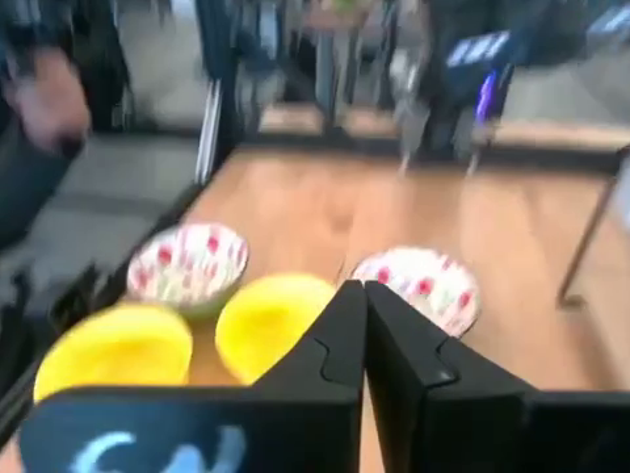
the point at x=540, y=365 distance to camera: 0.393 m
range the point at x=252, y=243 to the point at x=33, y=382: 0.270 m
estimated depth of the point at x=252, y=243: 0.553 m
